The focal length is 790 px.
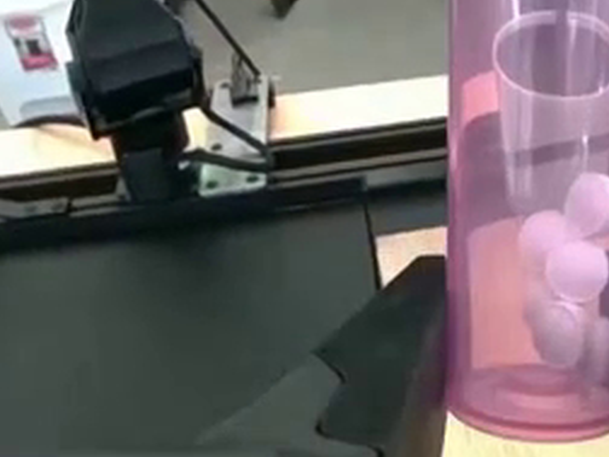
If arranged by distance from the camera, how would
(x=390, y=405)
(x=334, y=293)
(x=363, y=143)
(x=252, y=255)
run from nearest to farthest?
1. (x=390, y=405)
2. (x=334, y=293)
3. (x=252, y=255)
4. (x=363, y=143)

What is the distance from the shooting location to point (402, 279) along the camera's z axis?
95mm

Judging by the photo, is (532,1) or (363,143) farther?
(363,143)

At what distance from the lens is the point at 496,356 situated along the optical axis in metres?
0.089

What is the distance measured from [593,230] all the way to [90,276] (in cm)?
54.4

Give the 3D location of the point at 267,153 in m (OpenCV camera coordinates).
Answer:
(-0.028, -0.061, 0.642)

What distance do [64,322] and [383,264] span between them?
301 mm

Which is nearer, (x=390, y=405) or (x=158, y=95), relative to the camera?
(x=390, y=405)

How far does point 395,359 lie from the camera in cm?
7.3

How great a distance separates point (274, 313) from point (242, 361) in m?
0.044

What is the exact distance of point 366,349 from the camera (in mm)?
76

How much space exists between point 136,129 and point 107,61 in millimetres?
69

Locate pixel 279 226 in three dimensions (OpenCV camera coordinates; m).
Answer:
(-0.016, -0.003, 0.610)

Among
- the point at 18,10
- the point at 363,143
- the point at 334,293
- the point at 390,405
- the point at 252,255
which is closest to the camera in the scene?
the point at 390,405

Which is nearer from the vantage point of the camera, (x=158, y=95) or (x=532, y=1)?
(x=532, y=1)

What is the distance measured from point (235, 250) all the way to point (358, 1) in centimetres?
274.6

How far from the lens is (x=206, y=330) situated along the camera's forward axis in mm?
535

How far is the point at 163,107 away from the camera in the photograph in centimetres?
58.1

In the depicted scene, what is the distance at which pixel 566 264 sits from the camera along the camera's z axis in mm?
84

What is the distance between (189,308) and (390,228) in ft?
0.497

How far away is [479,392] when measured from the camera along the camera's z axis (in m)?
0.091

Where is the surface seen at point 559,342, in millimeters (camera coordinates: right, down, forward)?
(29, 13, 86)

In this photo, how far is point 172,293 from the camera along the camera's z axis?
1.866 feet
